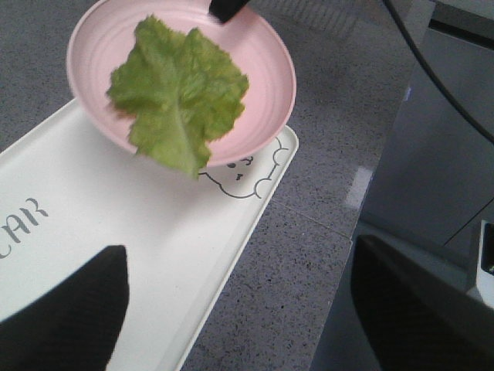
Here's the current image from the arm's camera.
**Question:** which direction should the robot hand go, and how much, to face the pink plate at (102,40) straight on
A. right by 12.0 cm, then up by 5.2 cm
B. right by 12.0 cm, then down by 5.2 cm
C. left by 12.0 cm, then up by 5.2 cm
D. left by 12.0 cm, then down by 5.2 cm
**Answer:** C.

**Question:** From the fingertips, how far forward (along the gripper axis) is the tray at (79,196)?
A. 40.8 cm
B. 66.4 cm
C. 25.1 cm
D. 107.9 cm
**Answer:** C.

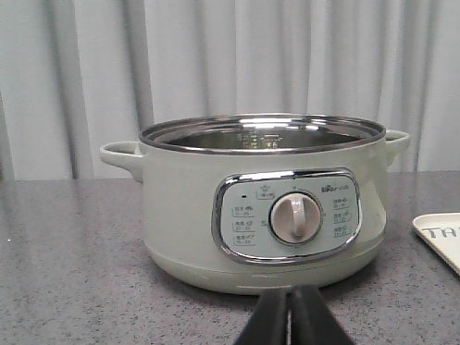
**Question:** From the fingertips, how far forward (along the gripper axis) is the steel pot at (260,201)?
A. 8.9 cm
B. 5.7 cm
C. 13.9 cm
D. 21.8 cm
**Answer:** D.

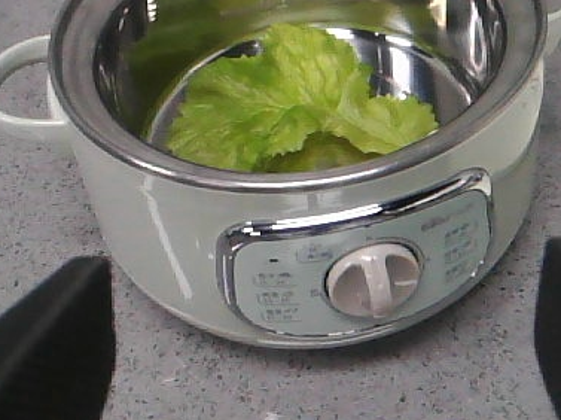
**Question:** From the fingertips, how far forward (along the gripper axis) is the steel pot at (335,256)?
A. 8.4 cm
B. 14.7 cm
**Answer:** B.

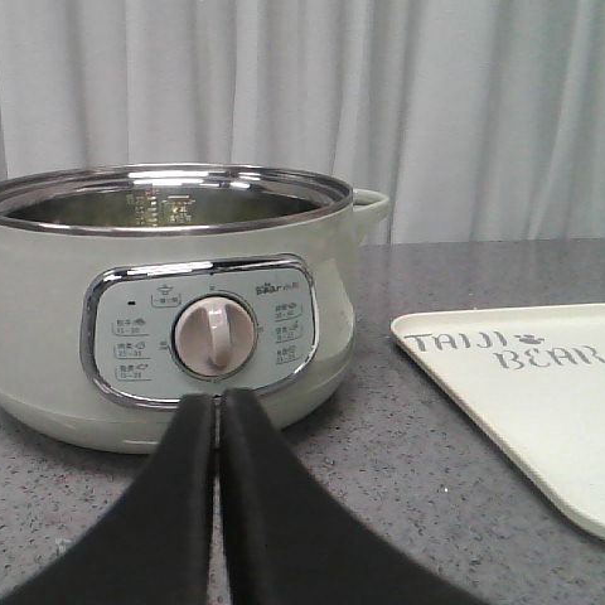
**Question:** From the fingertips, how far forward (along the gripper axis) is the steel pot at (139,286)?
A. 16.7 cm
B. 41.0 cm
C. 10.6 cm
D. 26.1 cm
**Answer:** A.

